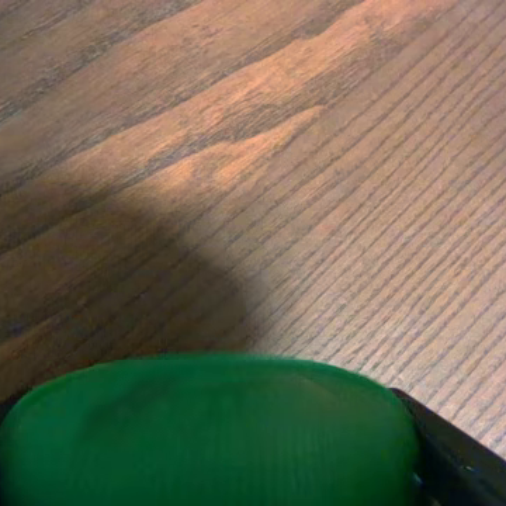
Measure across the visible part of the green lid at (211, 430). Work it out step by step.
Actual size ≈ 7.0 cm
Edges: (0, 430), (413, 430)
Size in the image = 413 - 0 = 413 px
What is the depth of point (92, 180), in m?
0.12
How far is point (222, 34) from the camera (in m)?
0.14
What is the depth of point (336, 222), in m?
0.14
